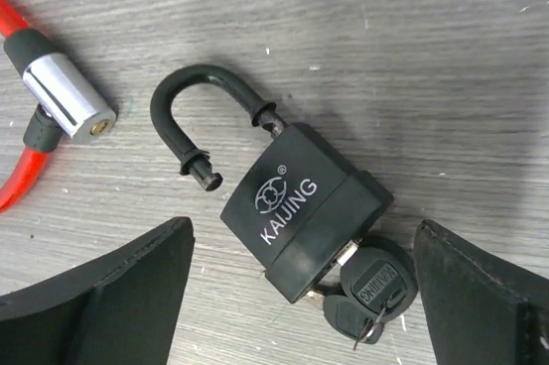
(1) To sit in the horizontal centre of the image, should the key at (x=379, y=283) move right or left?
Solution: left
(2) Is the width of the key shorter than 0.5 in? Return a boolean.
Solution: false
(3) Picture-wise, is the black padlock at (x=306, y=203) up or down from the key?
Solution: up
